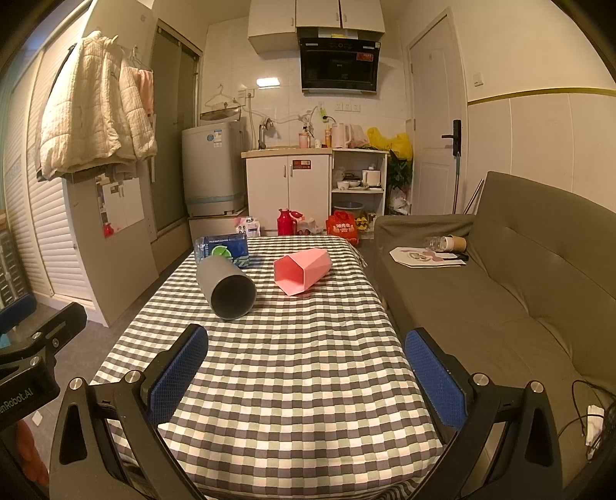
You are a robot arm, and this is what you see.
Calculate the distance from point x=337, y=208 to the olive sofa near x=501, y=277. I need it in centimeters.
151.4 cm.
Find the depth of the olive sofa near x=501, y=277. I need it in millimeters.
743 mm.
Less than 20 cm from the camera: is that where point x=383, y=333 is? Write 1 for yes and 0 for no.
0
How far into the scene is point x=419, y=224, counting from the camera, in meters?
1.072 m.
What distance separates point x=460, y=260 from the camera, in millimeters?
939 mm.
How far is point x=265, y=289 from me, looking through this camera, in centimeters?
40.3 cm.
